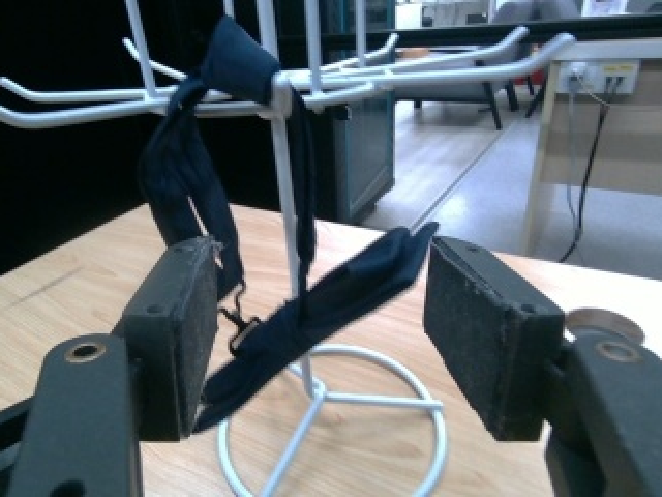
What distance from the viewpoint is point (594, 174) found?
1331 mm

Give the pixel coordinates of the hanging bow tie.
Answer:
(201, 177)

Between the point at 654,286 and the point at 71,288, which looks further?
the point at 71,288

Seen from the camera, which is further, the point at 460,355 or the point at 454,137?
the point at 454,137

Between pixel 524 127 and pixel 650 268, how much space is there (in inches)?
64.13

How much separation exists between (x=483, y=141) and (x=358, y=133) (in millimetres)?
1323

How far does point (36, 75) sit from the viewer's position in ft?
3.328

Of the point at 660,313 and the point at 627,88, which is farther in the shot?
the point at 627,88

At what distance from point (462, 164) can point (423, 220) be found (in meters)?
0.712

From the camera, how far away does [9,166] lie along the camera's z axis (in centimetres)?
99.9

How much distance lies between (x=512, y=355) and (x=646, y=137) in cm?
143.5

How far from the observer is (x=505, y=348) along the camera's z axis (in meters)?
0.074

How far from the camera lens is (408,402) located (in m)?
0.279

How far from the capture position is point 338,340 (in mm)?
347

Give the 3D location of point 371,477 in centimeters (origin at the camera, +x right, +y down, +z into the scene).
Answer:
(2.1, 12.5, 24.8)

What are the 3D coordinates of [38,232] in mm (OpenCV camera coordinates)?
(-760, -40, 1094)

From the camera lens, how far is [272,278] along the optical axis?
42.8cm

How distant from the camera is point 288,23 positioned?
125.7 cm
